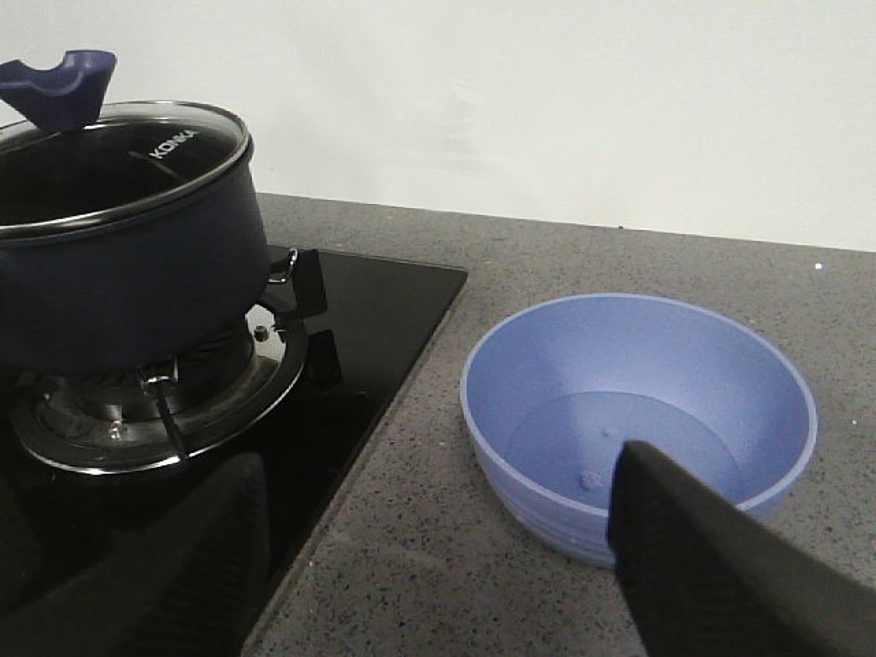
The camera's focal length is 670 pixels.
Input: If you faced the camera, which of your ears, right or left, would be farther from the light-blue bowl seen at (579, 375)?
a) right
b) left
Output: a
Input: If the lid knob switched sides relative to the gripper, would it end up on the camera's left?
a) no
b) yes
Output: a
